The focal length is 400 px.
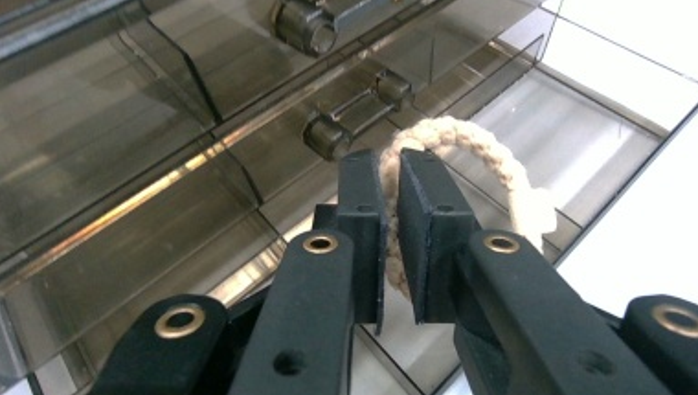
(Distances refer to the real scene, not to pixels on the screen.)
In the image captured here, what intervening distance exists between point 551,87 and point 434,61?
82mm

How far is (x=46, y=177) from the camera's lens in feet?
0.239

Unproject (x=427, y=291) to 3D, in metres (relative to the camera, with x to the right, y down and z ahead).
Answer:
(0.016, 0.019, 0.079)

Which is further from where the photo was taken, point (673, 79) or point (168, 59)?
point (673, 79)

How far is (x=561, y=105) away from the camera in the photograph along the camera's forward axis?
0.177m

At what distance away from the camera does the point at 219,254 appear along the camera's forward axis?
119 mm

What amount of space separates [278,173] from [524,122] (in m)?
0.117

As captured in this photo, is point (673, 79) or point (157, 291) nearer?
point (157, 291)

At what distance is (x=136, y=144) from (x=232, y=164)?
0.024 meters

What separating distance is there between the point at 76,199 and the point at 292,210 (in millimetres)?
63

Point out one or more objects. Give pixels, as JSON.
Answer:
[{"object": "cream braided rope ring", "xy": [482, 166]}]

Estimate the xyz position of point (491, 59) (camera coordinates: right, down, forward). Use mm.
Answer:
(58, -56, 160)

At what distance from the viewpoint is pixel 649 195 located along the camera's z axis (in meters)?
0.150

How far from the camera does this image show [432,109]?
15.2 centimetres

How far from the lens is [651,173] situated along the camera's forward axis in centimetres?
15.5

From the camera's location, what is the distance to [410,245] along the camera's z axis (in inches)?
3.42

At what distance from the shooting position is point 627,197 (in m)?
0.150

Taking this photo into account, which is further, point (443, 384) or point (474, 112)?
point (474, 112)
